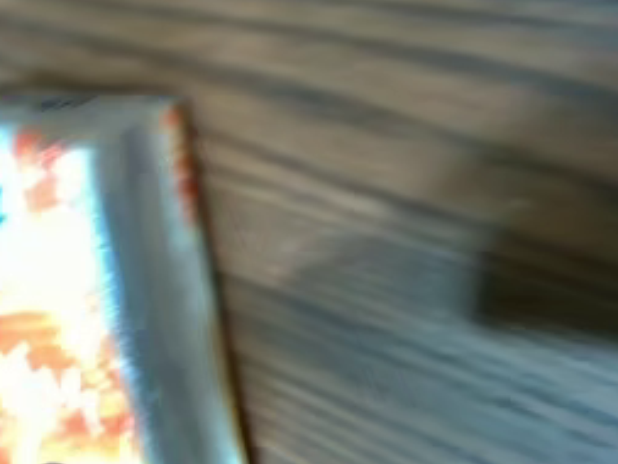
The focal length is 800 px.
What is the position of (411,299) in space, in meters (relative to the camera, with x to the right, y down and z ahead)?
(0.013, 0.009, 0.112)

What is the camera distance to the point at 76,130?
0.108 m

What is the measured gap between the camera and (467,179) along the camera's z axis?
100mm

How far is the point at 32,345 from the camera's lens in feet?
0.398

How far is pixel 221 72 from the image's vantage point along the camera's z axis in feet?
0.366

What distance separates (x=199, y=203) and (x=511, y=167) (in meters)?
0.050

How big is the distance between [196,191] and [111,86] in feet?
0.072

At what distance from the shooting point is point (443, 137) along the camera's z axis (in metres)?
0.099

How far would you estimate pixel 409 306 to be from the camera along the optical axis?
0.112 metres

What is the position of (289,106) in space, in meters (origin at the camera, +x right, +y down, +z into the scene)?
(-0.003, -0.017, 0.108)

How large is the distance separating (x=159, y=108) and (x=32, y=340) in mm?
42

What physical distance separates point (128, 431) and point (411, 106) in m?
0.065

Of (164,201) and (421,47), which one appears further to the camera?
(164,201)

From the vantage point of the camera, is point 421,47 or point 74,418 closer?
point 421,47

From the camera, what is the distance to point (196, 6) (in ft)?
0.357

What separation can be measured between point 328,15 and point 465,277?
0.038m

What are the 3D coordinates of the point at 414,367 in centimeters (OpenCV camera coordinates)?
(1.4, 1.9, 11.7)

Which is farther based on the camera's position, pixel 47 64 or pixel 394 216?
pixel 47 64

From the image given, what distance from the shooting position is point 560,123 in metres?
0.091

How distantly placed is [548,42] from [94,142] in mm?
57

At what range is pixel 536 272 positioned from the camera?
101 millimetres
